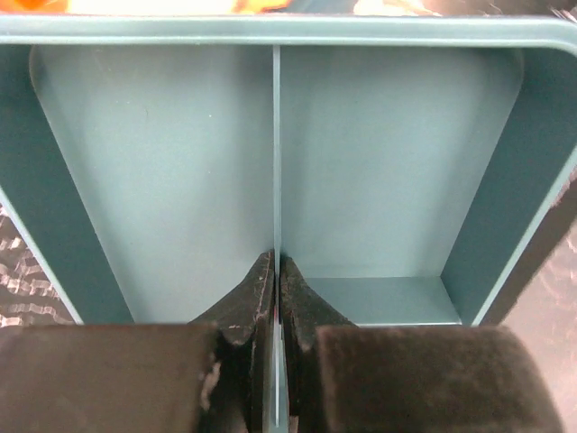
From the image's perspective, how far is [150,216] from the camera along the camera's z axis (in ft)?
0.48

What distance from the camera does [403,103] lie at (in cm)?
12.0

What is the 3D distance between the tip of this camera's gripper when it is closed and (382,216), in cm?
4.9

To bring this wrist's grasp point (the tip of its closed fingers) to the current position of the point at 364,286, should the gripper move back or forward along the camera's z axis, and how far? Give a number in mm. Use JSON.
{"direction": "forward", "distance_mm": 22}

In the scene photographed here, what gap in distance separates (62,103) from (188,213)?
5.8 centimetres

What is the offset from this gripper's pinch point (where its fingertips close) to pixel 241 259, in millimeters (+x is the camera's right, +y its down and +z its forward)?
(-17, 0, 14)

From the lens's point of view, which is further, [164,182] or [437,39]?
[164,182]

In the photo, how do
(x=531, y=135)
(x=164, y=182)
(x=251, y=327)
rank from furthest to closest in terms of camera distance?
1. (x=164, y=182)
2. (x=531, y=135)
3. (x=251, y=327)

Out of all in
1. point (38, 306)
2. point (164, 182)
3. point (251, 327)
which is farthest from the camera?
point (38, 306)

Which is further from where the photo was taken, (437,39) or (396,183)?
(396,183)

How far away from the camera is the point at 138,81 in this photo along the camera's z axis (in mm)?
113

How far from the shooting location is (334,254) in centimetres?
16.5

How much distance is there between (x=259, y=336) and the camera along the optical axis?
73mm

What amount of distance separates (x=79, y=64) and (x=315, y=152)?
83 millimetres

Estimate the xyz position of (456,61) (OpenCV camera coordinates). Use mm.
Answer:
(56, -50, 111)

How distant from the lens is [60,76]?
112 mm

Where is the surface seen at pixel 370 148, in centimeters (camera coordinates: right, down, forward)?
(3.3, -2.6, 13.1)

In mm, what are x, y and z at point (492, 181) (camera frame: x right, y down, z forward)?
(79, -14, 132)

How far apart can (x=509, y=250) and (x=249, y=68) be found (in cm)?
11.0

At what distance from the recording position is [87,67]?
110mm

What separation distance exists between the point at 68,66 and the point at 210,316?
91 mm

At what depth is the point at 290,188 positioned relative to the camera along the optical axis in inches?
5.59

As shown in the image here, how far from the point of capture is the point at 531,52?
107 mm

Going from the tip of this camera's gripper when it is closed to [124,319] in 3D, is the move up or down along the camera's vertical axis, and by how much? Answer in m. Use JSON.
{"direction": "down", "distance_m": 0.034}

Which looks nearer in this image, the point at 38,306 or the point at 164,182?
the point at 164,182

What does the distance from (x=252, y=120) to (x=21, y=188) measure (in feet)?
0.26
